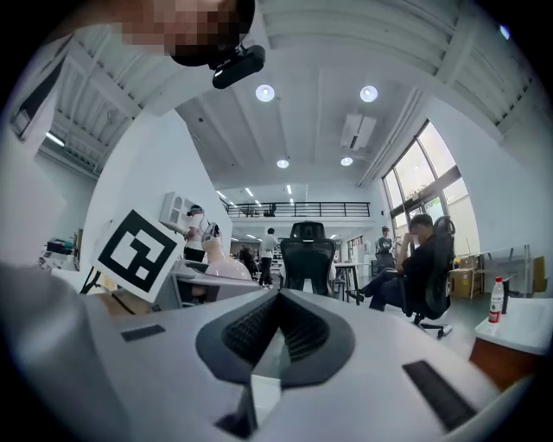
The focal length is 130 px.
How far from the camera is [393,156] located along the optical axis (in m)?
3.973

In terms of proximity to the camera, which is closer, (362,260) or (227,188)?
(362,260)

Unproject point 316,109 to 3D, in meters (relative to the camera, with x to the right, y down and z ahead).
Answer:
(1.416, -4.336, 3.916)

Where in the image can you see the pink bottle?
(227,268)

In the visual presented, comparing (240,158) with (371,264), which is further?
(240,158)

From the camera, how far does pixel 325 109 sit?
3843 millimetres

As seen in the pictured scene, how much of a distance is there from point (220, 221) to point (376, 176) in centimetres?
717.9

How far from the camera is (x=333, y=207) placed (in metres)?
6.451

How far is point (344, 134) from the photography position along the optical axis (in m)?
4.249

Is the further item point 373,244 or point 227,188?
point 227,188

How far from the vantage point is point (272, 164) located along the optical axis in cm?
690.3

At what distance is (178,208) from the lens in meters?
2.210

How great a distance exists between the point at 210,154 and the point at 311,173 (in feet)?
17.838

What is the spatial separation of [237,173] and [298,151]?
3.637 m

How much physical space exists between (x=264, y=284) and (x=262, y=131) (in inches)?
243.91

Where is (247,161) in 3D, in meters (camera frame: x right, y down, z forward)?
(-1.776, -3.486, 6.776)

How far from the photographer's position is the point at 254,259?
4178mm

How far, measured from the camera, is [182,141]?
2282mm
